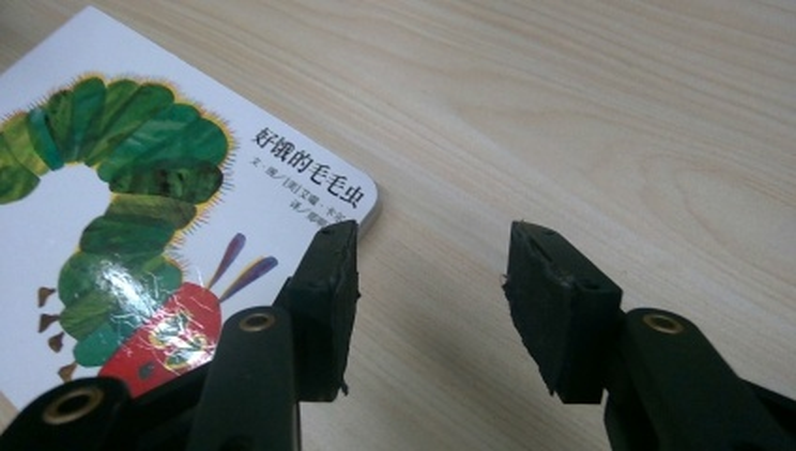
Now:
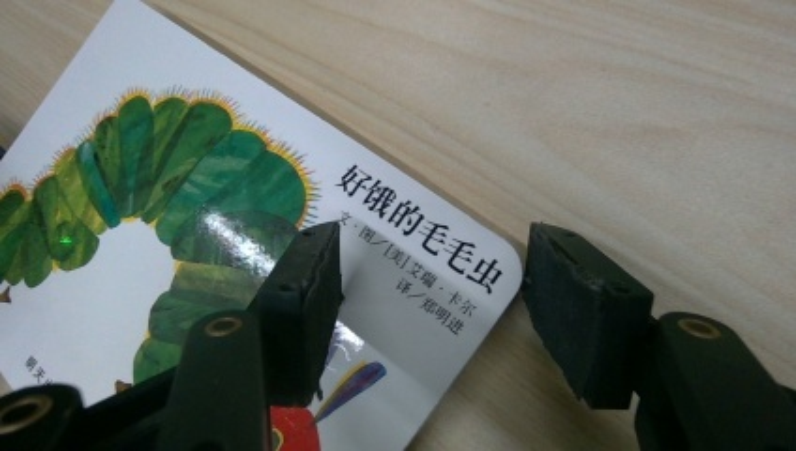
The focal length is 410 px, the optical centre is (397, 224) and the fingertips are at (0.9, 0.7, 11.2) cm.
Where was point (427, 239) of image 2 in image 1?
[314, 174]
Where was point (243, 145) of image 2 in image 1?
[181, 113]
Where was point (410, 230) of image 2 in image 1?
[302, 169]
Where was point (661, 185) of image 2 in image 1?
[549, 147]
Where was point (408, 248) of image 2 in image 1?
[300, 180]
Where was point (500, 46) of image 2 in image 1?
[434, 58]
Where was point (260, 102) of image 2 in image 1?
[198, 86]
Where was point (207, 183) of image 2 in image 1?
[148, 138]
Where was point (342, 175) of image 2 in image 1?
[257, 134]
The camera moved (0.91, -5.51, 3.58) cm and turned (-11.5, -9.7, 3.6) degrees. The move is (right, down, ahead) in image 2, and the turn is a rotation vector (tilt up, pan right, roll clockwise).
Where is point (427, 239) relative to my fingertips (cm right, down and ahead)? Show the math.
Same point in image 1: (314, 174)
Lens distortion: small
With the camera's turn undone = (314, 174) rotated by (11.5, 9.7, -3.6) degrees = (377, 92)
Disparity in y = 92 - 239 = -147 px
Pixels from centre = 92 - 224 = -132 px
Depth = (focal length * move down - pixels from centre * move ahead) / disparity = (410 * (-5.51) - (-132) * 3.58) / (-147) = (-2259.1 - (-472.56)) / (-147) = -1786.54 / (-147) = 12.2 cm
Right of the camera = (x - centre x) * depth / focal length = (427 - 397) * 12.2 / 410 = 0.9 cm
Down from the camera = (y - centre y) * depth / focal length = (239 - 224) * 12.2 / 410 = 0.4 cm
Offset = (right, down, depth) - fingertips = (0.9, 0.4, 12.2) - (0.9, 0.7, 11.2) = (0.0, -0.3, 1.0) cm
Between the fingers? maybe
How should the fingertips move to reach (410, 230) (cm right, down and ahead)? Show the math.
Same point in image 1: (302, 169)
Lens distortion: small
With the camera's turn undone = (302, 169) rotated by (11.5, 9.7, -3.6) degrees = (365, 88)
Disparity in y = 88 - 230 = -142 px
Pixels from centre = 88 - 224 = -136 px
Depth = (focal length * move down - pixels from centre * move ahead) / disparity = (410 * (-5.51) - (-136) * 3.58) / (-142) = (-2259.1 - (-486.88)) / (-142) = -1772.22 / (-142) = 12.5 cm
Right of the camera = (x - centre x) * depth / focal length = (410 - 397) * 12.5 / 410 = 0.4 cm
Down from the camera = (y - centre y) * depth / focal length = (230 - 224) * 12.5 / 410 = 0.2 cm
Offset = (right, down, depth) - fingertips = (0.4, 0.2, 12.5) - (0.9, 0.7, 11.2) = (-0.5, -0.5, 1.3) cm
Between the fingers? maybe
